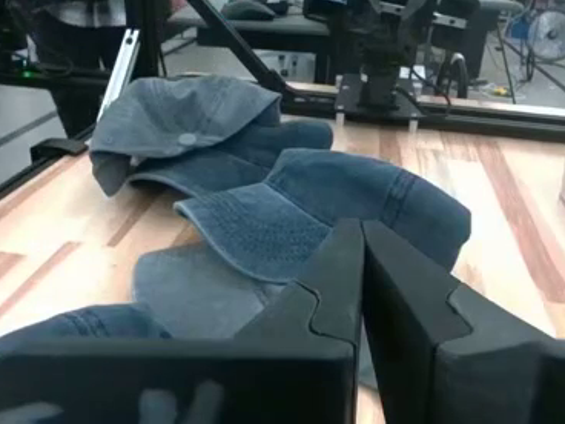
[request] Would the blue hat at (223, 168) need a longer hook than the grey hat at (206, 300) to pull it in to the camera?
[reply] yes
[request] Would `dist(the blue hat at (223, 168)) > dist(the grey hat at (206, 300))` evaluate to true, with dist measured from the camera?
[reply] yes
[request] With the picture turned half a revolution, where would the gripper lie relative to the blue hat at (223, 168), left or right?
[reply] left
